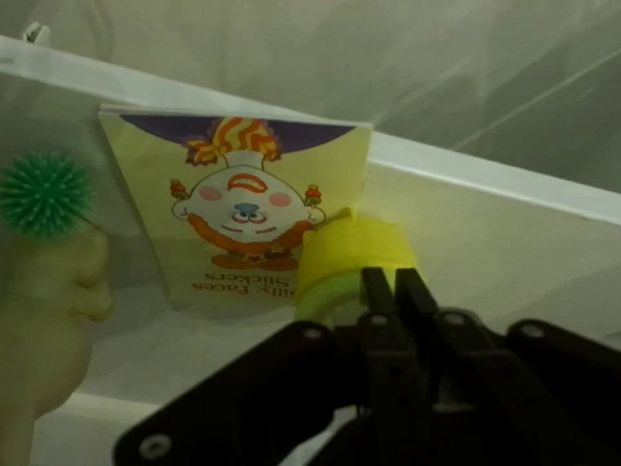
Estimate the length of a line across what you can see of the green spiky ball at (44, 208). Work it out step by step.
Real size ≈ 3.6 cm
Edges: (44, 151), (44, 239)
Size in pixels = 239 - 151 = 88 px
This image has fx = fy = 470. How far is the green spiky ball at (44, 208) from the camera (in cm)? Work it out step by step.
Depth = focal length * real size / size in pixels = 470 * 3.6 / 88 = 19.2 cm
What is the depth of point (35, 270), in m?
0.214
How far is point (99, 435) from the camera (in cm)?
47.9
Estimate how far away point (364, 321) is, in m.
0.127
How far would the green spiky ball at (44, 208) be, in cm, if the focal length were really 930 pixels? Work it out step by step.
Depth = focal length * real size / size in pixels = 930 * 3.6 / 88 = 38.0 cm
